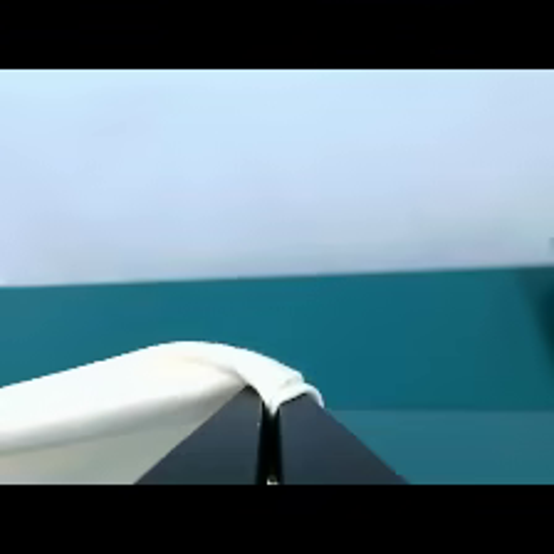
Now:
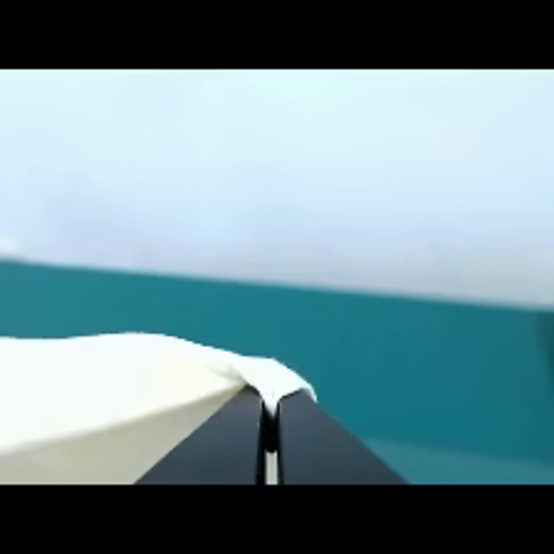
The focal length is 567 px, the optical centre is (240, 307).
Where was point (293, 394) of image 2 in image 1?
on the gripper
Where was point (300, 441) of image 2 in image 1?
on the gripper
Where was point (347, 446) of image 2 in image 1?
on the gripper
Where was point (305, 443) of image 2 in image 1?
on the gripper
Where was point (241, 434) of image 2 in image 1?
on the gripper
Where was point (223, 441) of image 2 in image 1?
on the gripper
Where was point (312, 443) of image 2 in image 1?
on the gripper
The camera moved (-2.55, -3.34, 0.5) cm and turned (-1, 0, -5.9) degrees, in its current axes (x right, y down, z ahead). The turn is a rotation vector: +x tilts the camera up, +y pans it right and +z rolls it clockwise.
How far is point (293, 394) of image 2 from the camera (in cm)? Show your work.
Match in image 1: it moves with the camera, so can't triangulate
Depth by eye: about 15.2 cm
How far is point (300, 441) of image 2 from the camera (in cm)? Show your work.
Match in image 1: it moves with the camera, so can't triangulate
Depth by eye: about 12.5 cm
